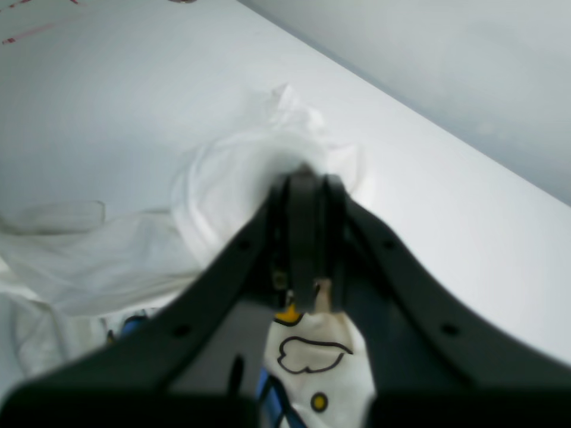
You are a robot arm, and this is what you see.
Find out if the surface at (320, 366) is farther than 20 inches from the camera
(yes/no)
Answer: no
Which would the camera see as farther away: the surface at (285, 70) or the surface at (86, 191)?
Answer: The surface at (285, 70) is more distant.
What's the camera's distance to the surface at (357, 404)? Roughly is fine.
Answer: That's 10 inches.
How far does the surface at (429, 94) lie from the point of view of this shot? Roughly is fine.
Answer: It's about 22 inches away.
